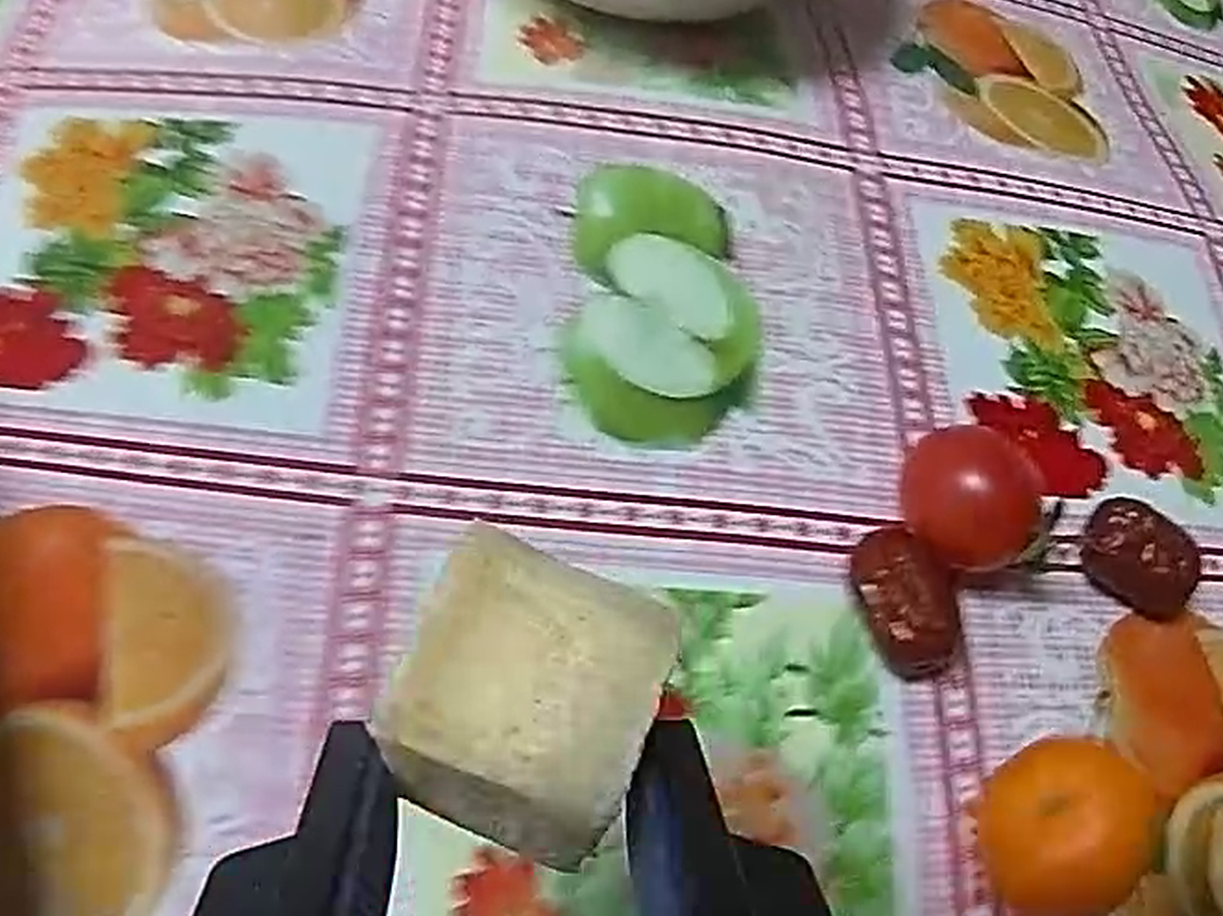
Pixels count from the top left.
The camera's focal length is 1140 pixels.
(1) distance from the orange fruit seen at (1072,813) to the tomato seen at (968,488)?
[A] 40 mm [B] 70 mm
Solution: B
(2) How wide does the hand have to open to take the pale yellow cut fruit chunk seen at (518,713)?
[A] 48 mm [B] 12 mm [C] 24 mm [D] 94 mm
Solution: C
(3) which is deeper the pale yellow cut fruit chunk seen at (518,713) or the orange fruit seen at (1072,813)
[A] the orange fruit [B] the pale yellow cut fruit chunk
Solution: A
